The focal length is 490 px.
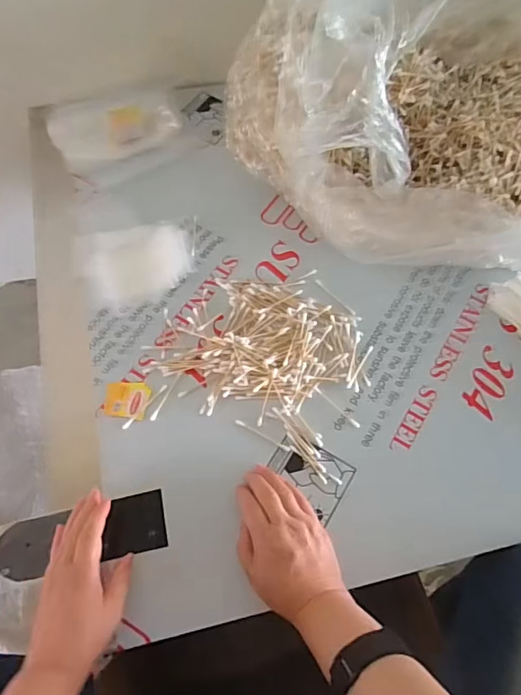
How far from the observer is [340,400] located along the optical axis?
59.6 centimetres

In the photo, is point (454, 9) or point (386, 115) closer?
point (386, 115)

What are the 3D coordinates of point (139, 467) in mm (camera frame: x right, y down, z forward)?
(-143, 143, 577)

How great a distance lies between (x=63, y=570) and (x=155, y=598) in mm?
157

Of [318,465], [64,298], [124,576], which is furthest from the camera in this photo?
[64,298]

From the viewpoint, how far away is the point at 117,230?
67.1cm

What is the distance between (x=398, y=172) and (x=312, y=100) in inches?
4.88

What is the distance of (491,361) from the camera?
2.051 feet

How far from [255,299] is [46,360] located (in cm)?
26.9

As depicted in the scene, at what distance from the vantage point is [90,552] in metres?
0.46

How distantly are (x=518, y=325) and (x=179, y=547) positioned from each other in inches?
20.20

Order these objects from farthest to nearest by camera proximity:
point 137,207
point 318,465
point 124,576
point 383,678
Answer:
point 137,207, point 318,465, point 124,576, point 383,678

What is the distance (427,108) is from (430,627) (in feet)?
2.10

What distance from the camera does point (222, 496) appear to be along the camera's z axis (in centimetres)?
63.2

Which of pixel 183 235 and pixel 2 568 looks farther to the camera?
pixel 183 235

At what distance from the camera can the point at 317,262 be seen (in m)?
0.68

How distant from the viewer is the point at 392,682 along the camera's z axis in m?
0.36

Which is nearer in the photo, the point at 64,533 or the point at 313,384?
the point at 64,533

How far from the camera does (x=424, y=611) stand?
1.835 feet

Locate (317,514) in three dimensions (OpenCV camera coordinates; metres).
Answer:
(0.063, 0.186, 0.541)

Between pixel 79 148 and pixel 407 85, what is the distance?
47.7 centimetres

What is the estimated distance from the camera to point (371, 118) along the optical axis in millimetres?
484

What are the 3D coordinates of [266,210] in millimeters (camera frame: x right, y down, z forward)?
(9, -199, 706)
